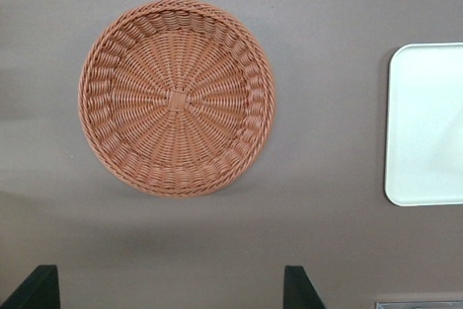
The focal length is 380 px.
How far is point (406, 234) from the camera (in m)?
0.658
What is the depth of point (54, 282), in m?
0.146
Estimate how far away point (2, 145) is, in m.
0.636
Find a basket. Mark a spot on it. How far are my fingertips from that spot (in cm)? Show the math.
Where the fingertips would meet: pixel (174, 271), depth ≈ 16.3 cm
Basket: pixel (177, 97), depth ≈ 61.0 cm
Ahead = object depth - fingertip depth = 61.0 - 16.3 = 44.7 cm
Right of the fingertips ≈ -2.9 cm
Down from the fingertips ≈ -13.5 cm
Distance = sqrt(ahead^2 + right^2 + down^2) = sqrt(44.7^2 + (-2.9)^2 + (-13.5)^2) = 46.8 cm
